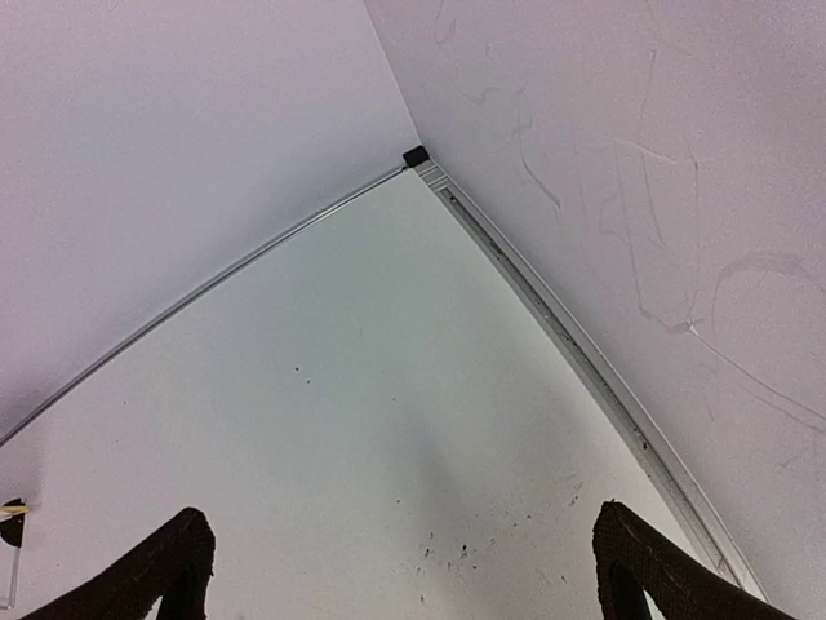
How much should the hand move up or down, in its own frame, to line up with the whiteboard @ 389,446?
down 15.6 centimetres
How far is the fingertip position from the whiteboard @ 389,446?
24.8 centimetres
